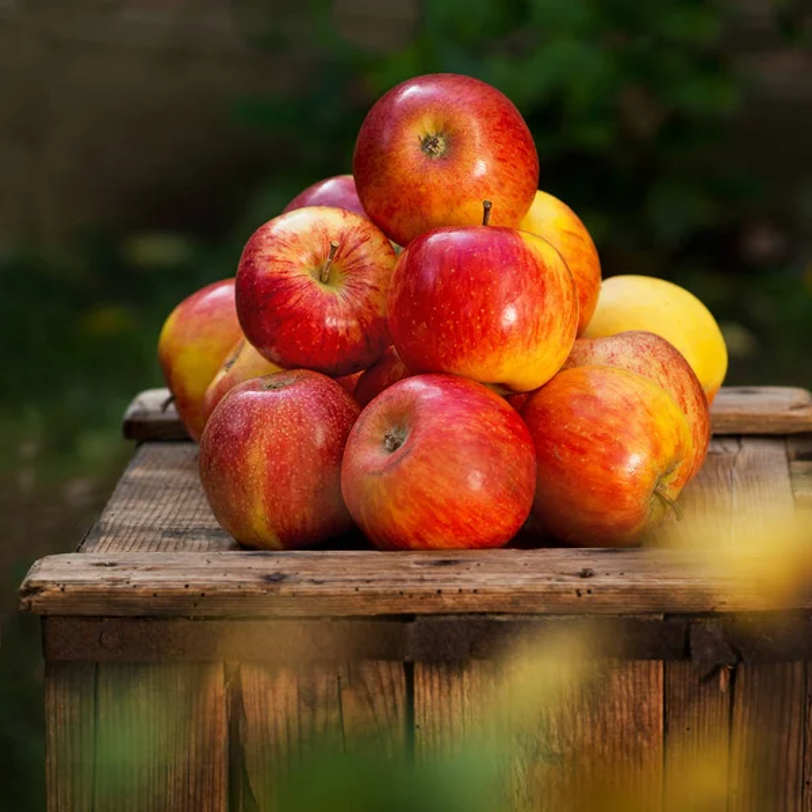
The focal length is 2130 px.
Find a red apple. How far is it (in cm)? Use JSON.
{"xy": [439, 467], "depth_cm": 81.8}
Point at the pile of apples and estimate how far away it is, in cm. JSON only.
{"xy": [439, 355], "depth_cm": 85.5}
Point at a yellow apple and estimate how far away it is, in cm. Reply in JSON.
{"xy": [663, 322], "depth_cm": 99.0}
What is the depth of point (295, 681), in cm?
80.8
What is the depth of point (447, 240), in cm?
85.4
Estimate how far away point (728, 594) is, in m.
0.790
